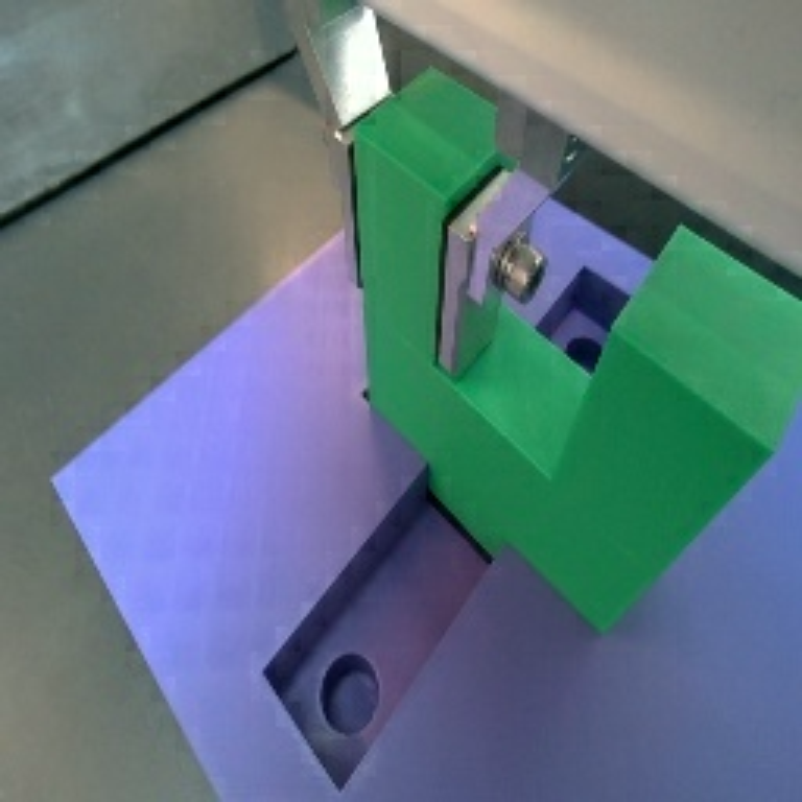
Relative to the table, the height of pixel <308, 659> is 3 cm.
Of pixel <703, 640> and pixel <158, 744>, pixel <158, 744> is lower.
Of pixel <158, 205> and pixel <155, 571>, pixel <158, 205> is lower.
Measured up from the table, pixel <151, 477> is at 5 cm.
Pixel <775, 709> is 5 cm above the table.
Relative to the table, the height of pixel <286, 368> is 5 cm.
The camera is 20 cm above the table.
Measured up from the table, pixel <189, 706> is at 5 cm.
